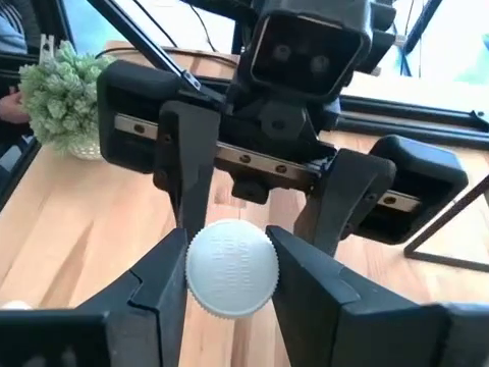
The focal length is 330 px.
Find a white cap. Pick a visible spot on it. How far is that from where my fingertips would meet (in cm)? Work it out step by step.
Where the fingertips would meet: at (230, 240), depth ~ 10.9 cm
White cap: at (230, 266), depth ~ 9.0 cm
Ahead = object depth - fingertip depth = 9.0 - 10.9 = -1.9 cm
Right of the fingertips ~ -0.2 cm
Down from the fingertips ~ 0.4 cm
Total distance = sqrt(ahead**2 + right**2 + down**2) = sqrt((-1.9)**2 + (-0.2)**2 + 0.4**2) = 2.0 cm
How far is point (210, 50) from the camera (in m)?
0.679
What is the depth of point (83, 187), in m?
0.458
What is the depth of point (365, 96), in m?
0.582
